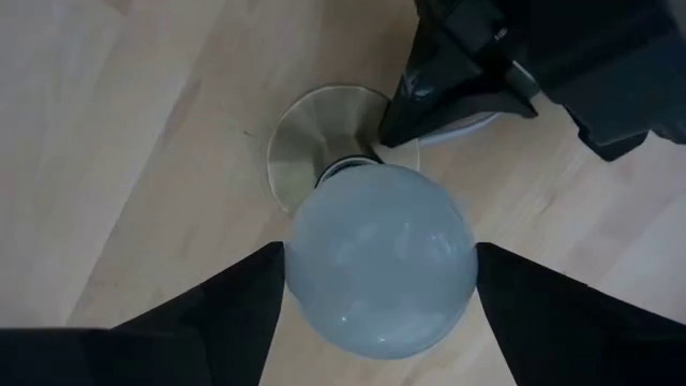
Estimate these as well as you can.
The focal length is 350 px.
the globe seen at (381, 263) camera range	9.7 centimetres
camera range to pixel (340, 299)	9.8 centimetres
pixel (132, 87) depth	20.8 centimetres
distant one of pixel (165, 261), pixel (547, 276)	Pixel (165, 261)
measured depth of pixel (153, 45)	20.2 centimetres
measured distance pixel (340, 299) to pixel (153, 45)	19.1 centimetres
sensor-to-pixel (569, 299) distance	6.8 centimetres
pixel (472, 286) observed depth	10.5 centimetres
